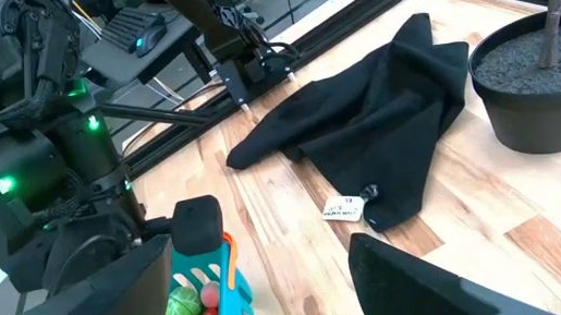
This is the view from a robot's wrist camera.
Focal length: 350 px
Relative to the gripper, the black cloth @ (366, 120) is on the right.
To be in line with the stem, the fingertips should slide 27.5 cm to the right.
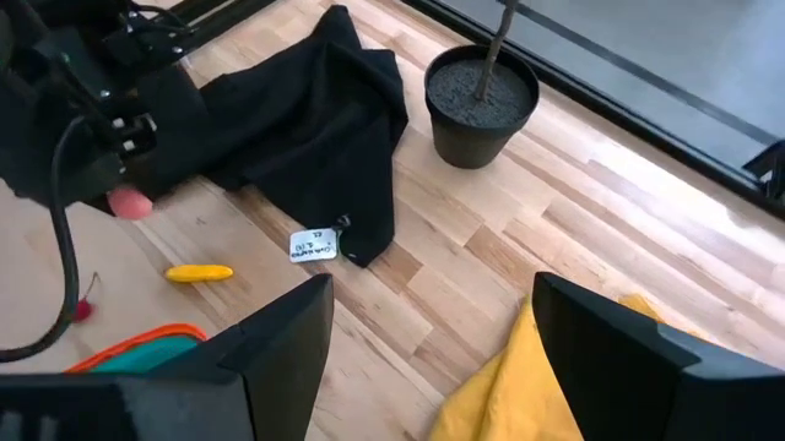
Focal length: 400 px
Relative to the gripper, the stem is on the right.
To be in line with the small white tag @ (312, 243), the fingertips should slide 10.6 cm to the left.
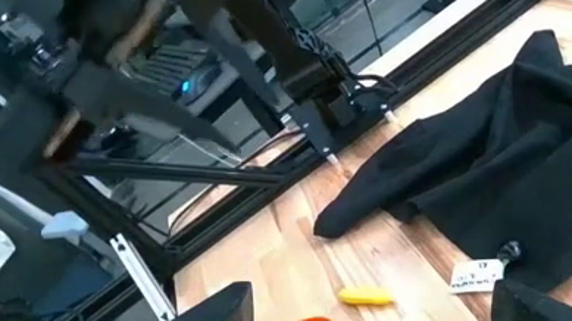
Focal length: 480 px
Relative to the gripper, the black cloth @ (488, 165) is on the right.
To be in line with the small white tag @ (478, 274), the fingertips should slide 12.8 cm to the right.
